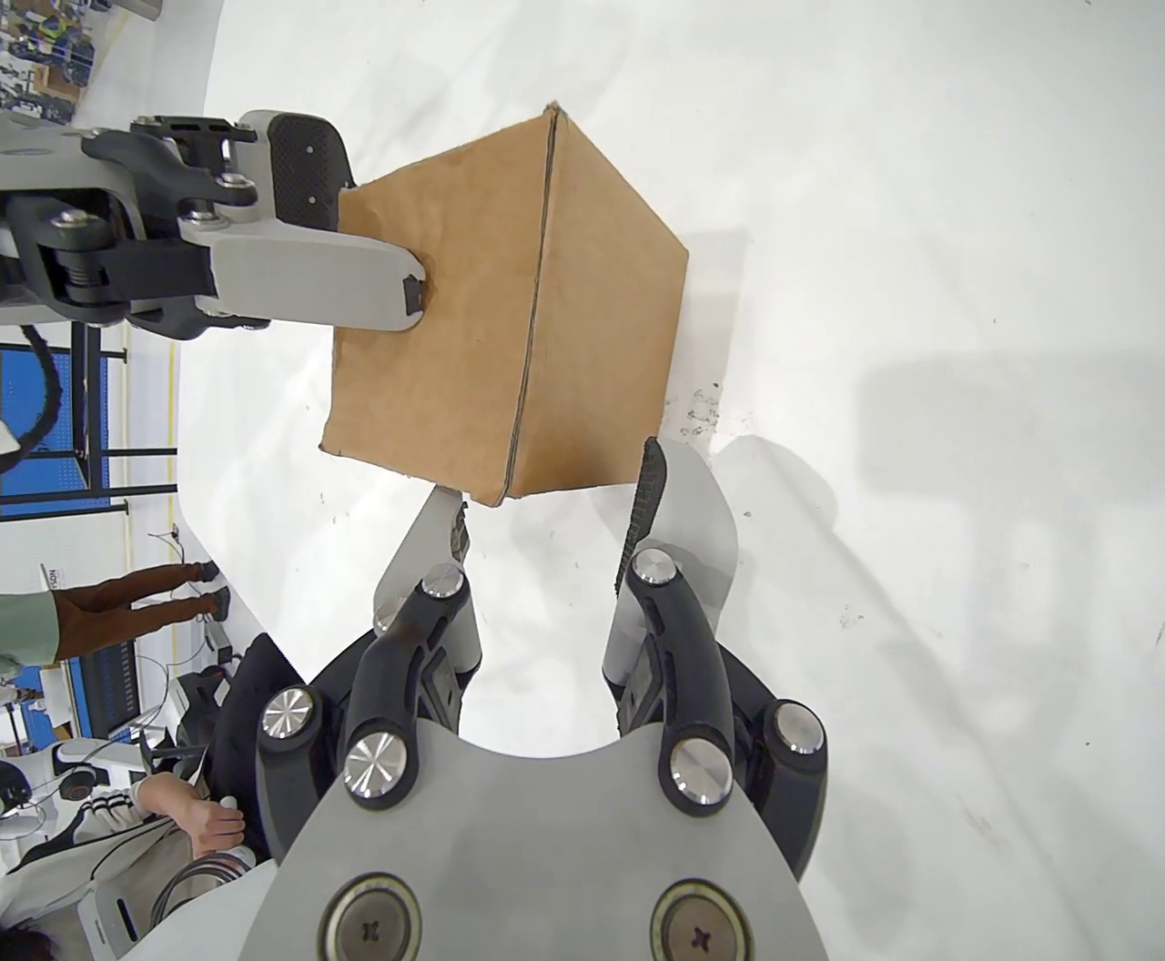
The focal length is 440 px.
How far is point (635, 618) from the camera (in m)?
0.08
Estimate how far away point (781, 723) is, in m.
0.07
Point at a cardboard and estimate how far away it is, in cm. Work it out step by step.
Pixel: (528, 379)
Opposite edges: (492, 505), (522, 123)
Span in pixels = √((522 − 492)² + (505 − 123)²) = 383 px
True span ≈ 8.5 cm
Distance = focal length × true span / span in pixels = 440 × 8.5 / 383 = 9.8 cm
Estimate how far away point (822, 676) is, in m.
0.13
